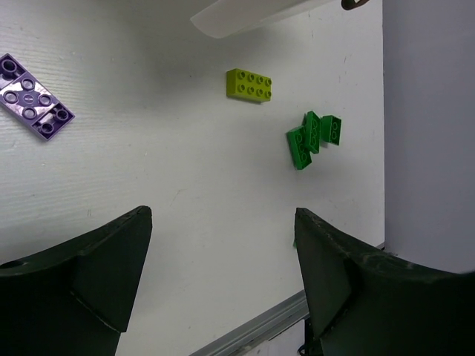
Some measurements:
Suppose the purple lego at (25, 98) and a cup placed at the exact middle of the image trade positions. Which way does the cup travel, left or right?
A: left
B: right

A

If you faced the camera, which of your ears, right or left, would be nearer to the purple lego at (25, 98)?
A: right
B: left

A

